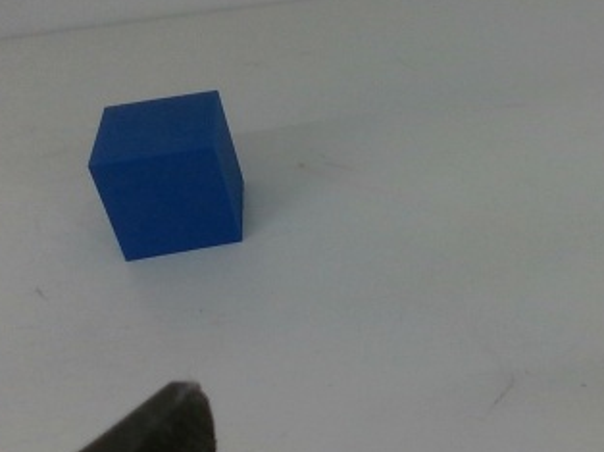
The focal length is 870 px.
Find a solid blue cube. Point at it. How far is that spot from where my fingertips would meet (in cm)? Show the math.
Where the fingertips would meet: pixel (473, 448), depth ≈ 11.9 cm
Solid blue cube: pixel (166, 175), depth ≈ 36.2 cm
Ahead = object depth - fingertip depth = 36.2 - 11.9 = 24.3 cm
Right of the fingertips ≈ -11.3 cm
Down from the fingertips ≈ -4.8 cm
Straight-line distance = sqrt(ahead^2 + right^2 + down^2) = sqrt(24.3^2 + (-11.3)^2 + (-4.8)^2) = 27.2 cm
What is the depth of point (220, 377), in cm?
32.2
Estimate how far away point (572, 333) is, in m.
0.324
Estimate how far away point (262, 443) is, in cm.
29.5
